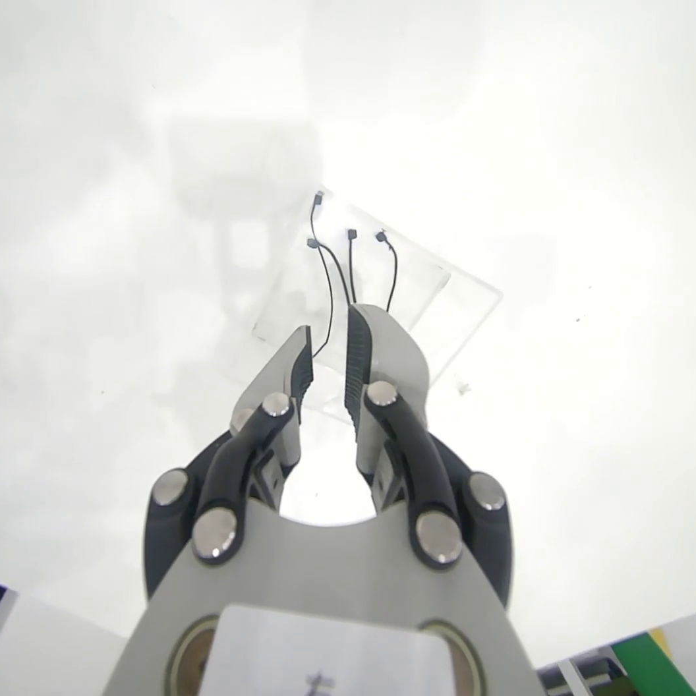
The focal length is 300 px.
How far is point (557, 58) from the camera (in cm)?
12.9
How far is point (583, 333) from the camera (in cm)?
18.4
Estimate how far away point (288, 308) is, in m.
0.17
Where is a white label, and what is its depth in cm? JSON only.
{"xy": [264, 651], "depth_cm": 4.2}
